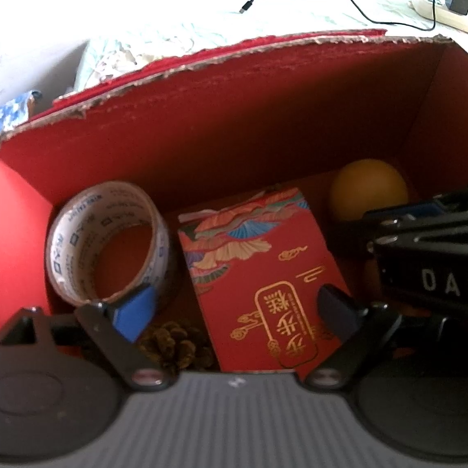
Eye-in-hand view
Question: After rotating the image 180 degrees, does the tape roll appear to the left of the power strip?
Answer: no

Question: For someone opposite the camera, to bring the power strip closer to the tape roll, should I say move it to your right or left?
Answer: right

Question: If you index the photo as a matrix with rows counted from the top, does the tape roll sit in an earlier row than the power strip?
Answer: no

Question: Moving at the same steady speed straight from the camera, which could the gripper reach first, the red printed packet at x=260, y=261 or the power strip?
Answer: the red printed packet

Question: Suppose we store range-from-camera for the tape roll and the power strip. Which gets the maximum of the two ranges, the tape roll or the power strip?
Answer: the power strip

